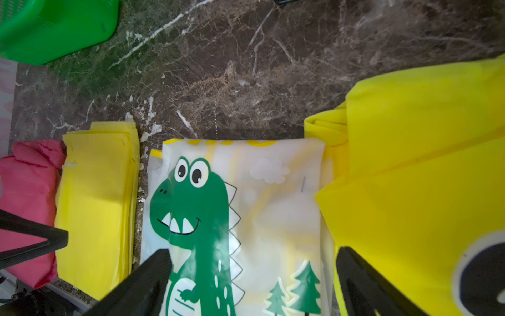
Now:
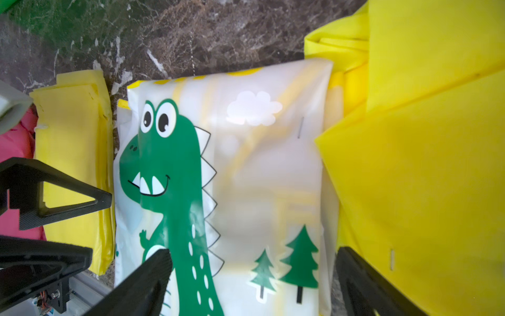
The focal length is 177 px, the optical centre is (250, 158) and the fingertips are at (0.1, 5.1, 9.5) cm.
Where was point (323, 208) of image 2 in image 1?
[322, 248]
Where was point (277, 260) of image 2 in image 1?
[288, 290]
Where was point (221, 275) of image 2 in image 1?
[242, 304]
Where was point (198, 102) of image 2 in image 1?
[226, 163]
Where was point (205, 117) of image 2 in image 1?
[232, 175]
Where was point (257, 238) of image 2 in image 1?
[272, 272]
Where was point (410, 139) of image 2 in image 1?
[381, 198]
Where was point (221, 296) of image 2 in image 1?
out of view
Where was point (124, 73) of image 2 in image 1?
[154, 125]
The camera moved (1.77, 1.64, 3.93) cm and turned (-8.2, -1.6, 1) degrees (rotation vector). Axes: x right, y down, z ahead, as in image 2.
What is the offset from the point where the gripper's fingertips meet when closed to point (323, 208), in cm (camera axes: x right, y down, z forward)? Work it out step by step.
Match in image 1: (322, 248)
Lens distortion: small, but non-square pixels can throw off triangulation
Depth by eye ≈ 10.8 cm
Right of the camera ≈ 4.4 cm
Down from the camera ≈ 2.9 cm
Offset = (right, down, depth) − fingertips = (4.4, 2.9, 10.8) − (0.1, 5.1, 9.5) = (4.3, -2.2, 1.3) cm
Between the fingers? no
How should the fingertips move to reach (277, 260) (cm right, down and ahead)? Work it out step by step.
Match in image 1: (288, 290)
Lens distortion: small
Without the rotation = (288, 290) rotated by (8.2, 1.6, -1) degrees = (292, 254)
Shift in x = 292 − 277 = 15 px
Pixels from centre = 292 − 250 = 42 px
Depth = (focal length × move right − pixels from centre × move ahead) / shift = (177 × 1.77 − 42 × 3.93) / 15 = (313.29 − 165.06) / 15 = 148.23 / 15 = 9.9 cm
Right of the camera ≈ 1.5 cm
Down from the camera ≈ 5.3 cm
Offset = (right, down, depth) − fingertips = (1.5, 5.3, 9.9) − (0.1, 5.1, 9.5) = (1.4, 0.2, 0.4) cm
Between the fingers? yes
